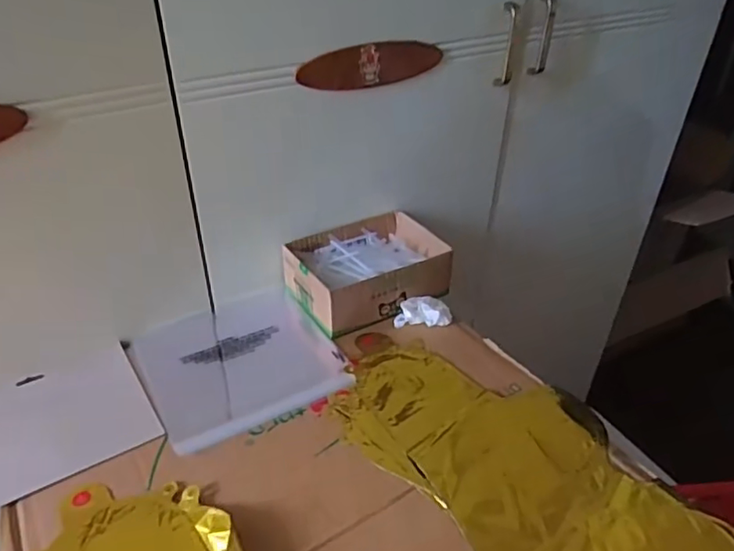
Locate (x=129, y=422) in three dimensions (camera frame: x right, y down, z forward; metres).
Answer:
(-0.262, 0.162, 0.629)

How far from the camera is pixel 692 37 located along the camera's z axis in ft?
3.492

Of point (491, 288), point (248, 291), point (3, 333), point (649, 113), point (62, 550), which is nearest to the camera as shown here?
point (62, 550)

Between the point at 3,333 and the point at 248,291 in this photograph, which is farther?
the point at 248,291

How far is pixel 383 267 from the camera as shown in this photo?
28.56 inches

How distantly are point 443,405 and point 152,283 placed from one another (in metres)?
0.372

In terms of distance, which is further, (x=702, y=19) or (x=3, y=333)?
(x=702, y=19)

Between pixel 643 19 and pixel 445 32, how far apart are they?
648 mm

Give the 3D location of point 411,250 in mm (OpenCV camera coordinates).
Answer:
(61, -35, 783)

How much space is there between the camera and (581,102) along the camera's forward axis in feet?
4.666

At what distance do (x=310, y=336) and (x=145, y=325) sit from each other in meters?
0.203

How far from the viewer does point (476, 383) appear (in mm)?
628

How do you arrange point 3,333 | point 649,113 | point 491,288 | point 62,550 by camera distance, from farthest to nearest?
point 649,113
point 491,288
point 3,333
point 62,550

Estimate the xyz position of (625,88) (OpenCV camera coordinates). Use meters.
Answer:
(0.587, -0.424, 1.295)

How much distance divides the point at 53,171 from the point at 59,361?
0.691ft

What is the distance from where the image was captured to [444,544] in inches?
18.62

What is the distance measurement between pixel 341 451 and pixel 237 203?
1.129 ft

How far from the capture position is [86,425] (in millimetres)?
621

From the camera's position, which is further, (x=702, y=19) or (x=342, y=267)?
(x=702, y=19)

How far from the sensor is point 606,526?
484mm

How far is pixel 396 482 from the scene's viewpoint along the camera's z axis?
519mm

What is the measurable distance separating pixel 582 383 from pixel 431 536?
1.211m

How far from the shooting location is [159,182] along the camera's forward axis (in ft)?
2.218
